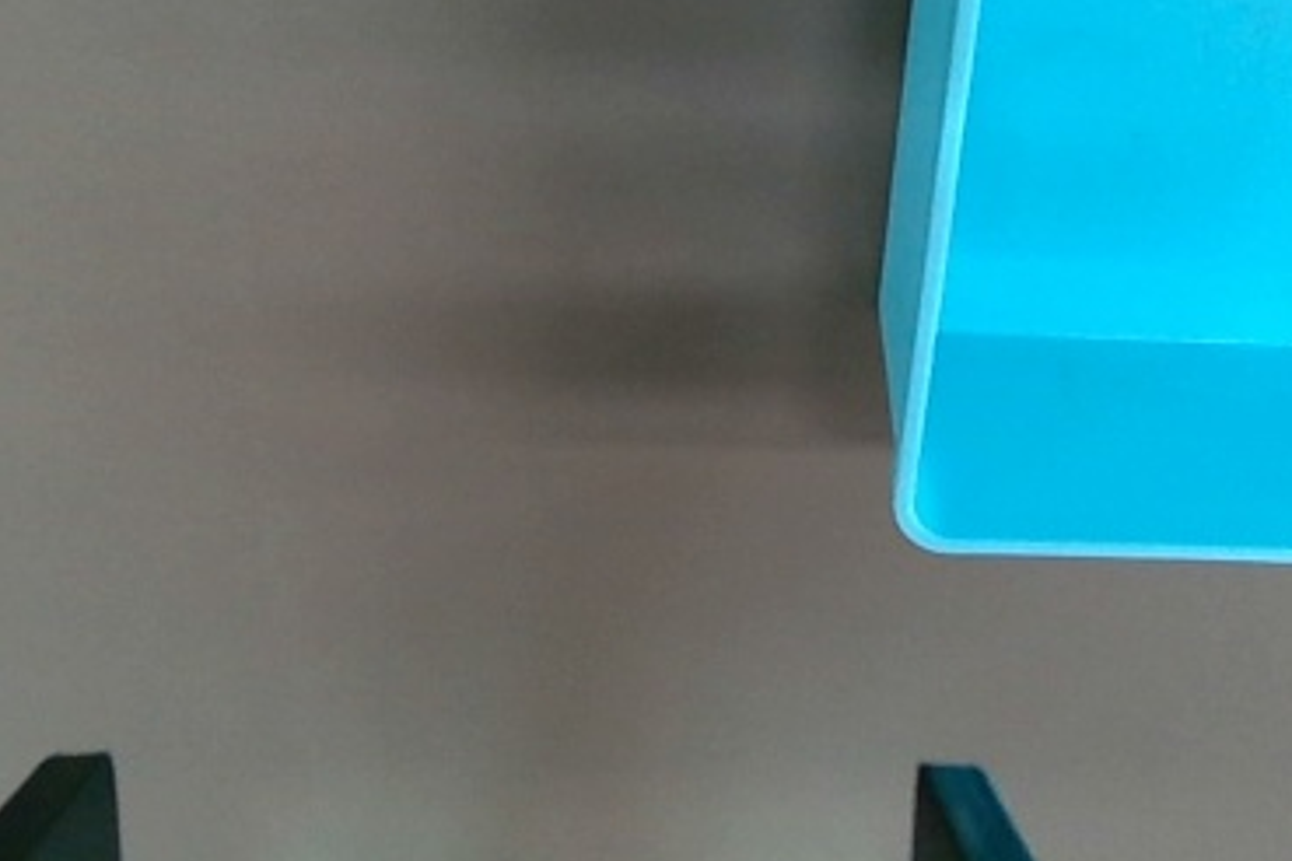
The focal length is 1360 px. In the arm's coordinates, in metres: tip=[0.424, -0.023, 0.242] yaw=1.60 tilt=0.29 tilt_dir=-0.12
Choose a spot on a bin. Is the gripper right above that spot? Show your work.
Bin: pixel (933, 162)
Going straight down, the gripper lands at: (606, 177)
Error right in the picture: about 0.075 m
Error up in the picture: about 0.032 m
Picture right, in the arm's axes = (cos(yaw), sin(yaw)) = (cos(1.60), sin(1.60)) = (-0.029, 1.000)
Picture up, in the arm's axes = (-sin(yaw), cos(yaw)) = (-1.000, -0.029)
Move = error right * picture right + error up * picture up = 0.075 * (-0.029, 1.000) + 0.032 * (-1.000, -0.029) = (-0.034, 0.074) m
Target = tip + move = (0.424, -0.023) + (-0.034, 0.074) = (0.390, 0.051) m
Distance to move = sqrt((-0.034)^2 + 0.074^2) = 0.081 m
Lined up (within 0.02 m)? 0.081 >= 0.02, so no
